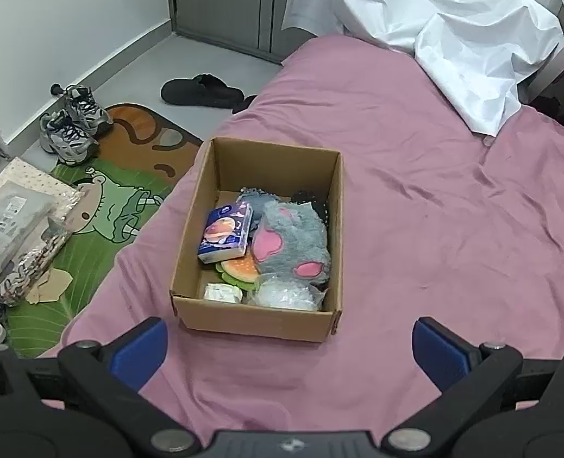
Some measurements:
Q: How far does the camera sit from the cardboard box (millimetres)?
A: 417
Q: How far is the grey plush toy from where the picture was taken (millimetres)?
A: 392
Q: Does the photo show a bed? (yes/no)
A: yes
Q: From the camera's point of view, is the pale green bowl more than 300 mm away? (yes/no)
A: pale green bowl not found
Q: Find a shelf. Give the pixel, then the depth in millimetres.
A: shelf not visible
Q: Judging by depth only, is pixel 496,135 nearer to the viewer than pixel 258,304? (yes/no)
A: no
